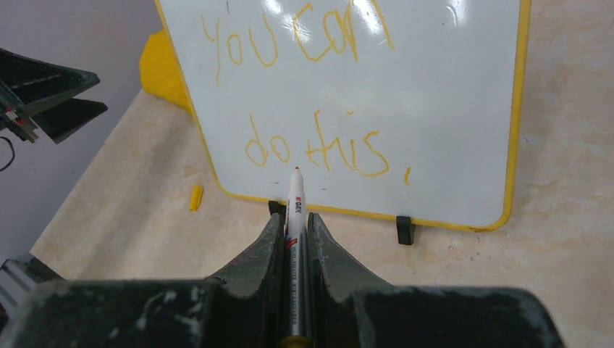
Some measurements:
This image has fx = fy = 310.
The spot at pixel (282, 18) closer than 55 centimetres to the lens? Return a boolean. True
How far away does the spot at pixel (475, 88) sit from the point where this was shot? 22.6 centimetres
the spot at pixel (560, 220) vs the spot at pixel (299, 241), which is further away The spot at pixel (560, 220)
